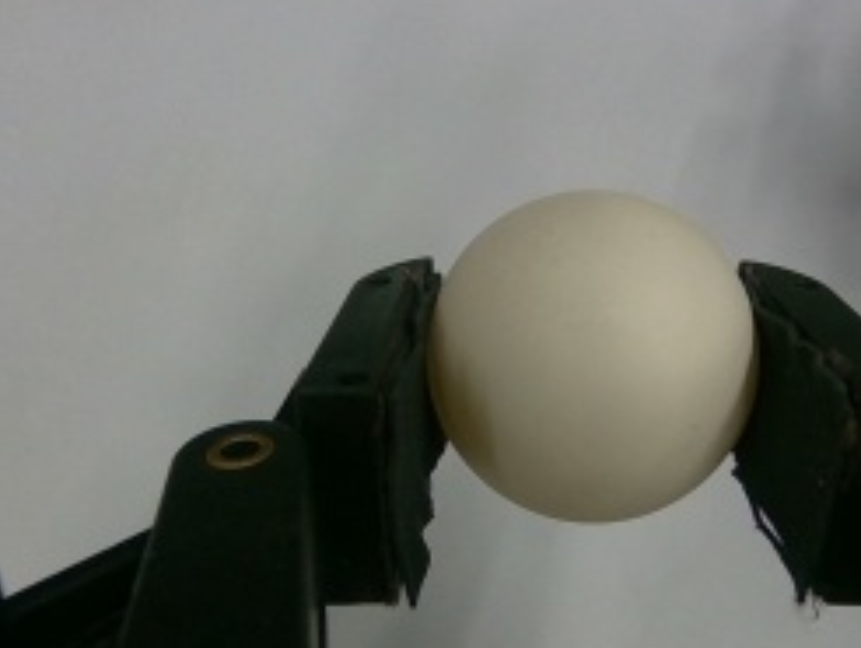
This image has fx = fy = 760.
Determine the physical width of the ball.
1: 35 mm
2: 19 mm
1
